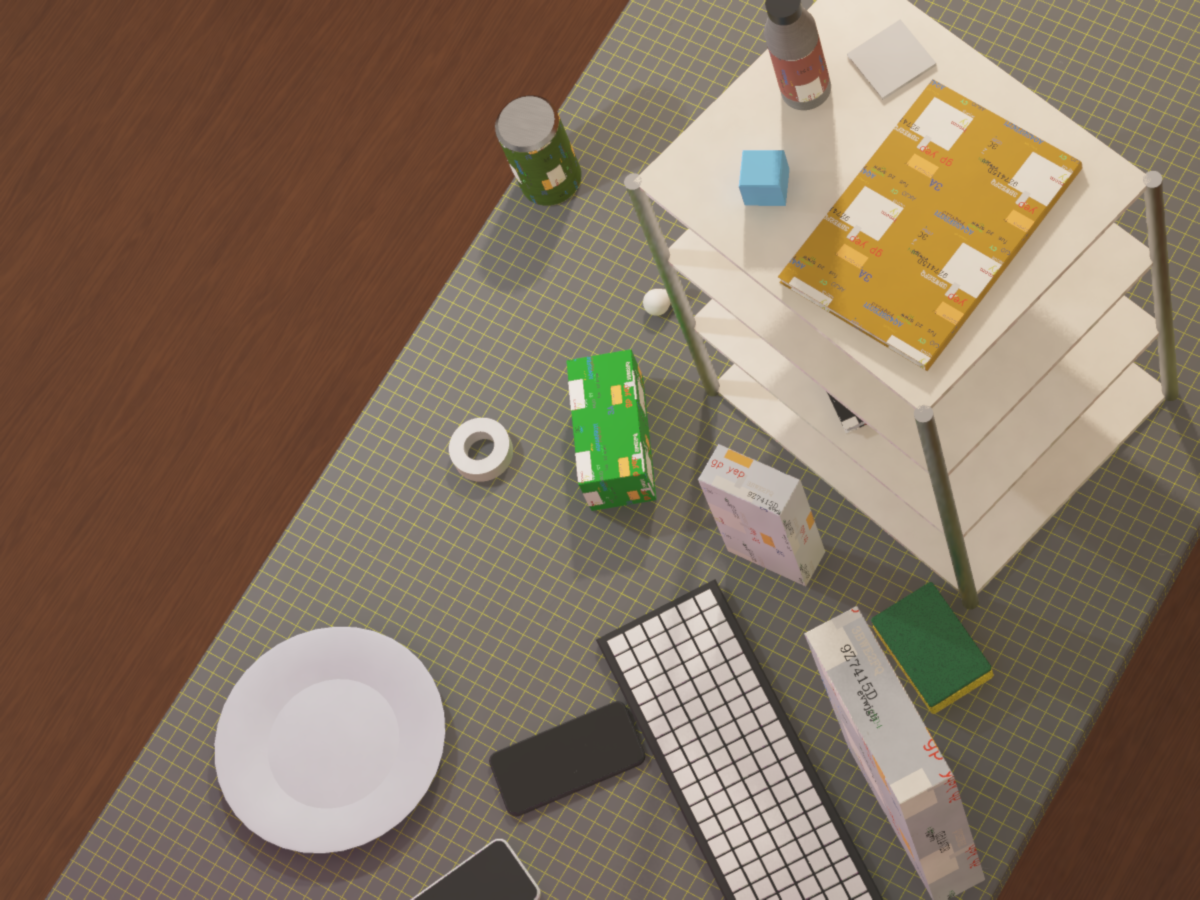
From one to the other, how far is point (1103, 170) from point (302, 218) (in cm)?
184.8

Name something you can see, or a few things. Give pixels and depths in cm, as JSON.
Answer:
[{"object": "book", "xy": [930, 224], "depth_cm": 272.2}, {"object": "box", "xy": [762, 514], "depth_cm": 295.4}]

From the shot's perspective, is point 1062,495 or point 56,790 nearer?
point 1062,495

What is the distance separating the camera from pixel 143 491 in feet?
13.928

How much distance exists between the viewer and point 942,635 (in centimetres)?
301.3

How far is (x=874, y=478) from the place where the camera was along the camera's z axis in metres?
3.113

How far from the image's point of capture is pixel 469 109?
14.403 feet

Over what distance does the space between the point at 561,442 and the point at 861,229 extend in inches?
22.35

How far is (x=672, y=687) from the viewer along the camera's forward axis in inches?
120.37

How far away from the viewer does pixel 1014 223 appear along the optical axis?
106.57 inches

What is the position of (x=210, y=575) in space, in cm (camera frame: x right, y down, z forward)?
(-50.8, 16.4, 417.5)

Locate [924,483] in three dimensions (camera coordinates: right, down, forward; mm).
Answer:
(299, 31, 2947)

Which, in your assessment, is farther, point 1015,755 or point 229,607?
point 229,607

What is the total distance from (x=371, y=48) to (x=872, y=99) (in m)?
1.775

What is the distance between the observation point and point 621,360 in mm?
3153

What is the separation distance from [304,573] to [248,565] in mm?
984

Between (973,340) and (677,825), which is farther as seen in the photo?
(677,825)

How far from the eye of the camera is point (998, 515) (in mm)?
3072
